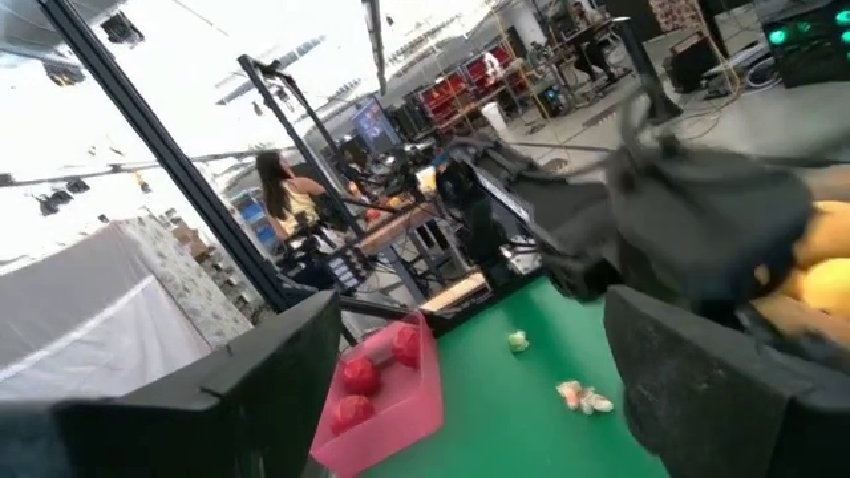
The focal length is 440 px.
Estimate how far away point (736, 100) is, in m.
3.260
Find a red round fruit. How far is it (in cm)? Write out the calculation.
Location: (355, 409)
Edge pixels: (332, 420), (369, 402)
Size in pixels = √((369 − 332)² + (420 − 402)²) = 41 px
True size ≈ 5.9 cm
Distance from the camera = focal length × true size ÷ size in pixels = 440 × 5.9 ÷ 41 = 63.3 cm
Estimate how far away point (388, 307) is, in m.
0.824
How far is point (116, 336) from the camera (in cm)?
278.9
